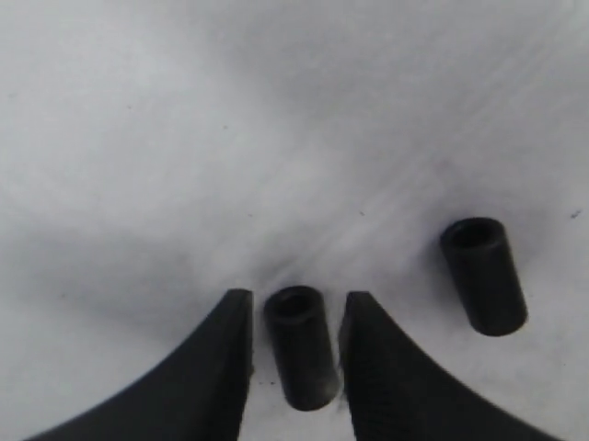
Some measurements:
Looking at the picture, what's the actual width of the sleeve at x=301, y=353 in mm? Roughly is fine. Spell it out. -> Seventeen millimetres.
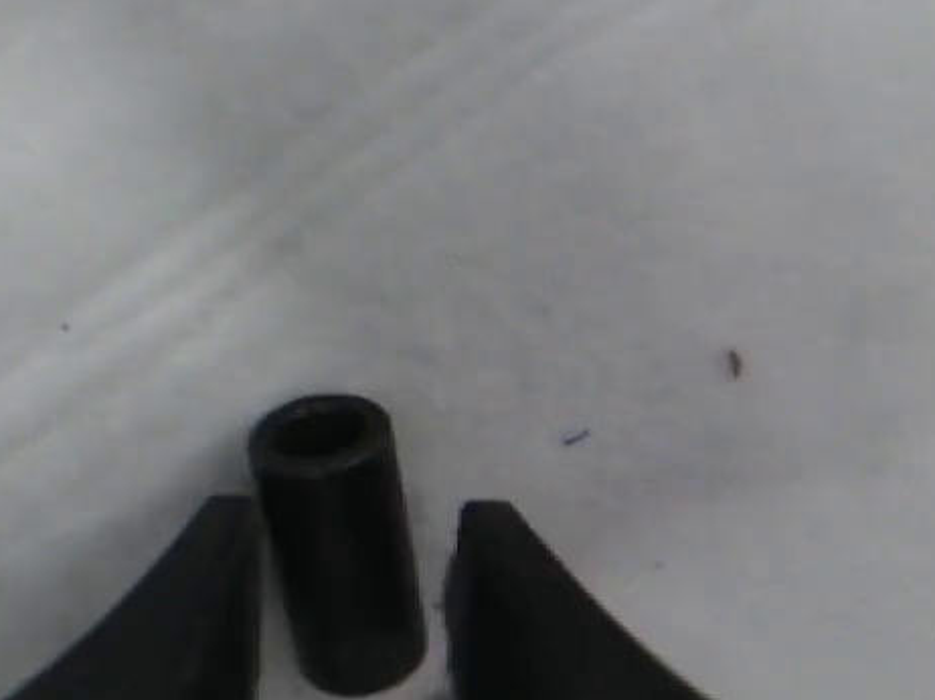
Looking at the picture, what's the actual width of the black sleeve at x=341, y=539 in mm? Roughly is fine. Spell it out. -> Seventeen millimetres.
